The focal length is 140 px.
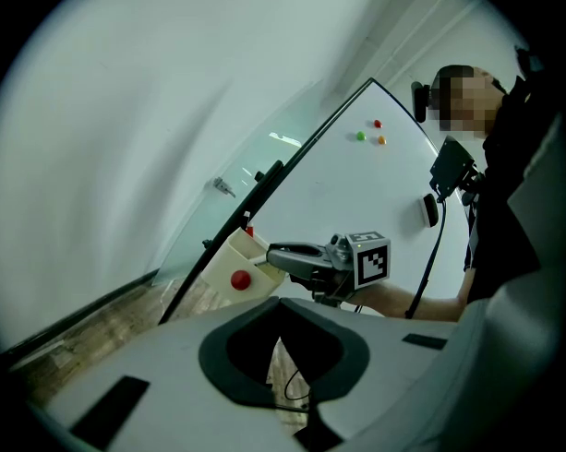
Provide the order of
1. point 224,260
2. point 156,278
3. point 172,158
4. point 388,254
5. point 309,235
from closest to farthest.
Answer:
point 388,254, point 224,260, point 309,235, point 172,158, point 156,278

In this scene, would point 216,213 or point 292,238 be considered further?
point 216,213

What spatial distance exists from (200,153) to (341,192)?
678 mm

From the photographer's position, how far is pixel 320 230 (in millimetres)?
325

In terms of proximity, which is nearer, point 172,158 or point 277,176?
point 277,176

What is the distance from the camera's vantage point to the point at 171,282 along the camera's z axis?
103.2 cm

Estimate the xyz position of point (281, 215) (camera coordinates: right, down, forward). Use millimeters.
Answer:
(-4, -24, 314)

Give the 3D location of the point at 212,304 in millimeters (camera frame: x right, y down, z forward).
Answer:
(-704, 799, 1197)

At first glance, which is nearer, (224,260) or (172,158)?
(224,260)

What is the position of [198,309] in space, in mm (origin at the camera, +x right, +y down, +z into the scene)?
(-763, 758, 1021)

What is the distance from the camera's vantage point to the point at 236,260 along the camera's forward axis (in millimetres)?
208

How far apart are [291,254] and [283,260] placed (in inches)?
0.60

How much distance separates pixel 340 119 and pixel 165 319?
77.3 cm

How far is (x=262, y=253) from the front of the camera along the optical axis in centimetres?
26.1

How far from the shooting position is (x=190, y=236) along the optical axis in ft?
2.968

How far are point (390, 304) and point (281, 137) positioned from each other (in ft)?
3.848

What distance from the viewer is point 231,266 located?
0.678 ft

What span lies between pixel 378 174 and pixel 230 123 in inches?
28.39

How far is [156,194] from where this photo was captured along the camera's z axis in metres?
0.488

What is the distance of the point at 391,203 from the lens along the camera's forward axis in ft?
1.131

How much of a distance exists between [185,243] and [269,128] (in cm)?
109.0

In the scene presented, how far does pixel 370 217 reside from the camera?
0.338 meters

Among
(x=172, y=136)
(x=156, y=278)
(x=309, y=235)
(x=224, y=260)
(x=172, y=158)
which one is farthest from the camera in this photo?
(x=156, y=278)
